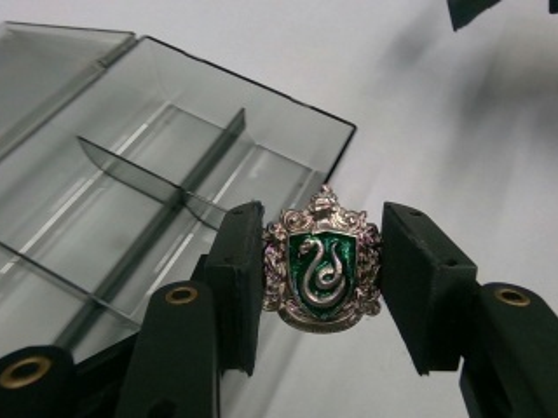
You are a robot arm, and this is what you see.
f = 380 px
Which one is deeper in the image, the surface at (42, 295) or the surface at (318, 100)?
surface at (318, 100)

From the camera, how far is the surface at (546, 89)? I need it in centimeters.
27.8

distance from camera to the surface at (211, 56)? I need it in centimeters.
26.4

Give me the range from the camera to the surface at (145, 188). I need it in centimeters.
19.7

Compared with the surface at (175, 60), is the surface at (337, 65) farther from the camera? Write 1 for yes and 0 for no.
1

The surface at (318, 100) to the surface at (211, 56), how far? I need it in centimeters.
8.1

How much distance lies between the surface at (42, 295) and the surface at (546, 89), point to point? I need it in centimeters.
35.1

